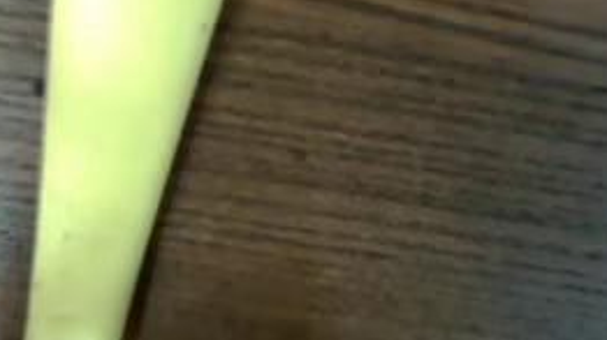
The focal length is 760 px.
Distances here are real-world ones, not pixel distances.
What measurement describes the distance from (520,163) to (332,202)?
0.023m

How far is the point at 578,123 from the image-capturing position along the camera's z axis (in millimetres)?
97

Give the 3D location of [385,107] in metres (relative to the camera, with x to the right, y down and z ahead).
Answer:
(0.009, -0.008, 0.095)

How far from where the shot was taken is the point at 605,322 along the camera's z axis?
0.106 meters

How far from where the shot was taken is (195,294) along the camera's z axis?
0.100 meters

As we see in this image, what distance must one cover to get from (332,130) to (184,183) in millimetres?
20

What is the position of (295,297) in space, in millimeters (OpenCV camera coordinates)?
(-2, 17, 101)

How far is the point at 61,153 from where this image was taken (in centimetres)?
8.7

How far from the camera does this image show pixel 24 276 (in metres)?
0.097

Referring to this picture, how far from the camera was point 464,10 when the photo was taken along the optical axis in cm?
9.2

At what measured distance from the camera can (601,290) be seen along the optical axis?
0.343 feet

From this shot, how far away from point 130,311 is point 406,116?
4.4 cm

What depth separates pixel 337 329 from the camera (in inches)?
4.06

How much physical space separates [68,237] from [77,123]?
1.5cm

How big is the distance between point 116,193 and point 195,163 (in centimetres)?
1.1

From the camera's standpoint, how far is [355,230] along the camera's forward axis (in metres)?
0.099

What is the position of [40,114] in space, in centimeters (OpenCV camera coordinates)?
(-3.3, -0.7, 9.1)
